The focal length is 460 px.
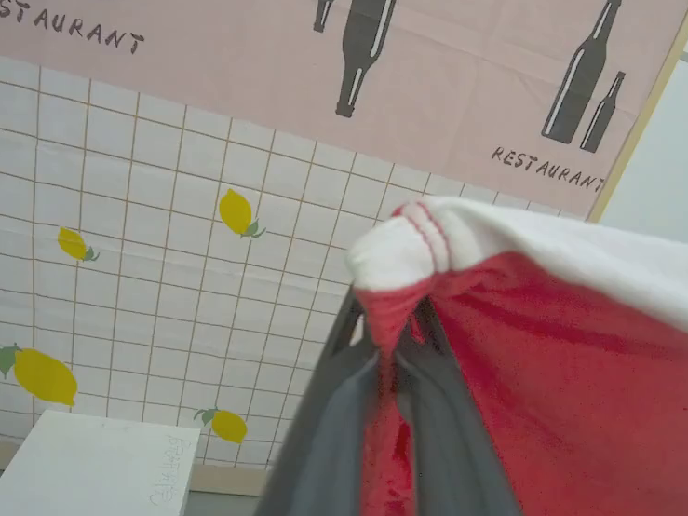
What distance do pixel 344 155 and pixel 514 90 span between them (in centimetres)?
22.1

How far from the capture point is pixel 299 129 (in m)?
0.531

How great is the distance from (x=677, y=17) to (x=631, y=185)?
22.1 centimetres

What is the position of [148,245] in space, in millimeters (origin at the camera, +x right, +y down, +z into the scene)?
(-240, -16, 571)

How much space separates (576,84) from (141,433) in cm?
76.1

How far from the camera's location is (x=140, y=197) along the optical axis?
21.43 inches

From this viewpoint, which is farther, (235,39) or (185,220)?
(185,220)

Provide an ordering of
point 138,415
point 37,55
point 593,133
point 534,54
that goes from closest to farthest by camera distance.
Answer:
point 37,55, point 534,54, point 593,133, point 138,415

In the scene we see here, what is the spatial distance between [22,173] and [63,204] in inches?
2.01

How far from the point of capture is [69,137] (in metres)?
0.507

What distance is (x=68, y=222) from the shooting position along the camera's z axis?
546mm

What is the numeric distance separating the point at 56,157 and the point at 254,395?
0.405 meters

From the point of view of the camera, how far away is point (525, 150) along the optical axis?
576 millimetres

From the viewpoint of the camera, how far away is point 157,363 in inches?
25.41

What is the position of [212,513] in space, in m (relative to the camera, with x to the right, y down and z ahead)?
(-0.213, 0.416, 0.746)

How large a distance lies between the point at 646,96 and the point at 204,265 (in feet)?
2.013

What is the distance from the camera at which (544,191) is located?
604 millimetres

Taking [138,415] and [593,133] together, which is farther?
[138,415]

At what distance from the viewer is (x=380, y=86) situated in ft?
1.713

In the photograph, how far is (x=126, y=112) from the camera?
0.502 m

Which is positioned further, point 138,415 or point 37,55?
point 138,415

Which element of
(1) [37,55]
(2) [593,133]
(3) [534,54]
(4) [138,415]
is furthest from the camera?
(4) [138,415]

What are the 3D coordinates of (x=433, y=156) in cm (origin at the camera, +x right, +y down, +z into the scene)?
(11.2, -12.8, 56.4)
